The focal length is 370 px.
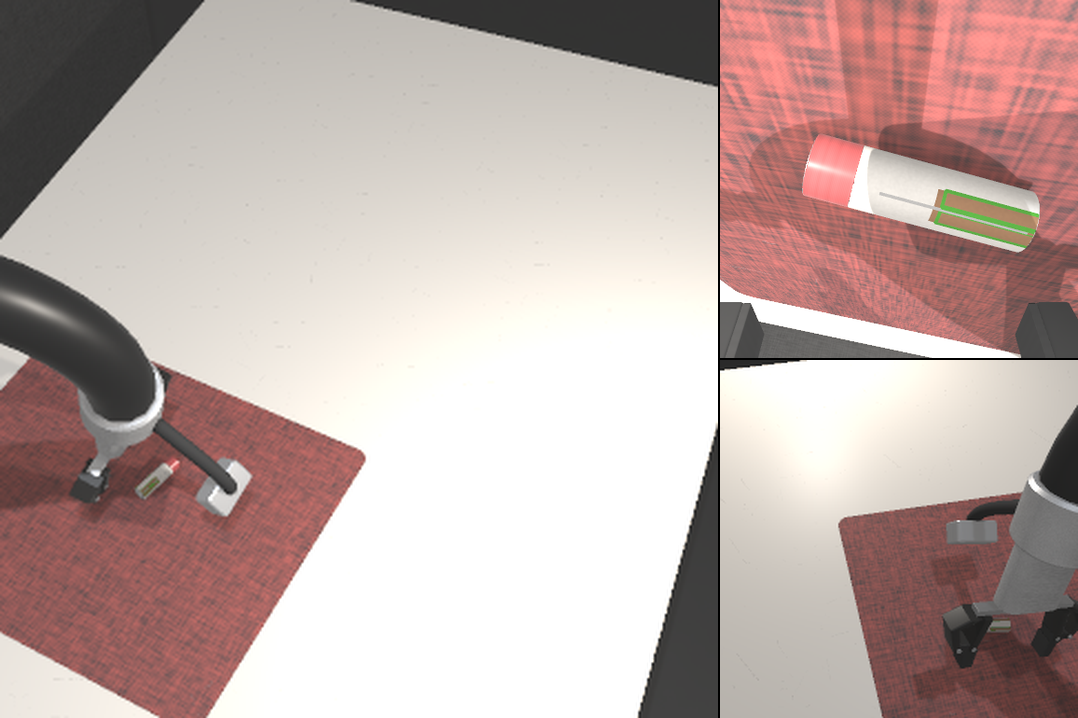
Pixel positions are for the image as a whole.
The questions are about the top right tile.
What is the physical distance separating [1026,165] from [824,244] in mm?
92

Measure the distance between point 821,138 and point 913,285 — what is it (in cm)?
11.3

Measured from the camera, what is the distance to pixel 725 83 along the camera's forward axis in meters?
0.075

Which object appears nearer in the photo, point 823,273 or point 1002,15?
point 1002,15

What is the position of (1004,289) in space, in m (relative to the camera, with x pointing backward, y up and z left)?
(-0.152, -0.044, -0.042)

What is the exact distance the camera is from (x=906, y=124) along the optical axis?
0.249ft

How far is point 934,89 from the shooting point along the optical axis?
66mm

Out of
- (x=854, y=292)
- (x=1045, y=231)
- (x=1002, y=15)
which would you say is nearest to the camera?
(x=1002, y=15)

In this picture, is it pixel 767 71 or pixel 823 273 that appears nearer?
pixel 767 71

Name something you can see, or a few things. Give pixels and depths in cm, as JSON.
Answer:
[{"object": "battery", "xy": [920, 193], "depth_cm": 7.7}]

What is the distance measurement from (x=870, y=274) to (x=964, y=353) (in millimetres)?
188

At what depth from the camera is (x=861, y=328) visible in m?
0.308

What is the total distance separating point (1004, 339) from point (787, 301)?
15.1cm

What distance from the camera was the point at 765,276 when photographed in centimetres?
21.4

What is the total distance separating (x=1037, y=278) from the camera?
135 millimetres

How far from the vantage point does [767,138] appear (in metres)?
0.089

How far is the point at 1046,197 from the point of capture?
90mm

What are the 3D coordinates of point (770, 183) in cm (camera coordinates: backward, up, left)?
(-11.0, -0.1, 3.8)
